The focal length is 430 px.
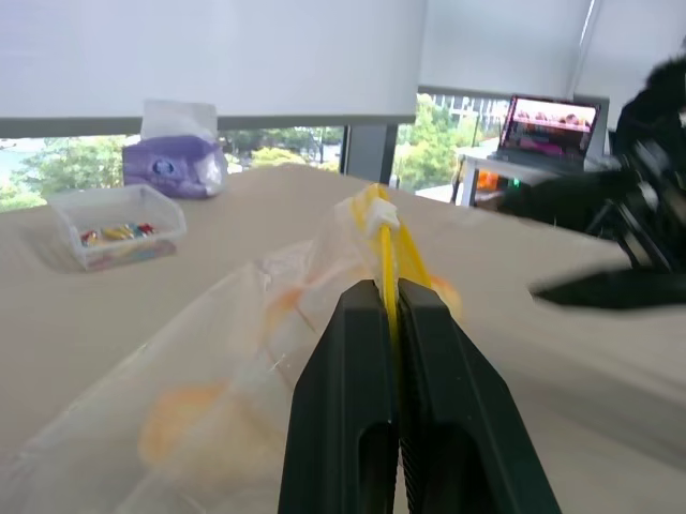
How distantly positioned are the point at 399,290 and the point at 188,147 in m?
0.57

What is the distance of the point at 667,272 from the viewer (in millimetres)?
184

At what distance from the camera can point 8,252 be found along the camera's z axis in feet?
1.33

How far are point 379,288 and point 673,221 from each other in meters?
0.17

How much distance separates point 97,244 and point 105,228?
5.7 centimetres

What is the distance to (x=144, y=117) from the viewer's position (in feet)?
1.80

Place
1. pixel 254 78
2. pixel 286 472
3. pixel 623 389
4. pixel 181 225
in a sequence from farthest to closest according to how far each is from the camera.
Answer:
1. pixel 254 78
2. pixel 181 225
3. pixel 623 389
4. pixel 286 472

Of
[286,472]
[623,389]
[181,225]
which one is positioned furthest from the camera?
[181,225]

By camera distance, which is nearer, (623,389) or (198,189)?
(623,389)

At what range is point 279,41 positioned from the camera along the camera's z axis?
871 mm

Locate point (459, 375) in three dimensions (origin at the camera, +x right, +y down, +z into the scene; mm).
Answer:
(18, 18, 65)

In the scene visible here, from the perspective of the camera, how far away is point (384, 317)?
0.08 meters

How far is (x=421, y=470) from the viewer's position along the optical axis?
0.06 meters

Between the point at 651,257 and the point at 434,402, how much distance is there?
0.599ft

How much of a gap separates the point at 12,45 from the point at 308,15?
536 millimetres

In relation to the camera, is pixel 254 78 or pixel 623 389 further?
pixel 254 78

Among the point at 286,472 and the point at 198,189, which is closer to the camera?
the point at 286,472

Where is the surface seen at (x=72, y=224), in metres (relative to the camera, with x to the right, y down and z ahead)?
(-0.277, -0.035, 0.427)

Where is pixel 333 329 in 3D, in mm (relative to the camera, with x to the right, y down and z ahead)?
(-2, 13, 75)

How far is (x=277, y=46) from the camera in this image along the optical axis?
0.87m

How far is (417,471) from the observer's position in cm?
6.4

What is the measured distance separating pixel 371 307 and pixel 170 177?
0.58 meters

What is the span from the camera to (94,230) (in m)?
0.44
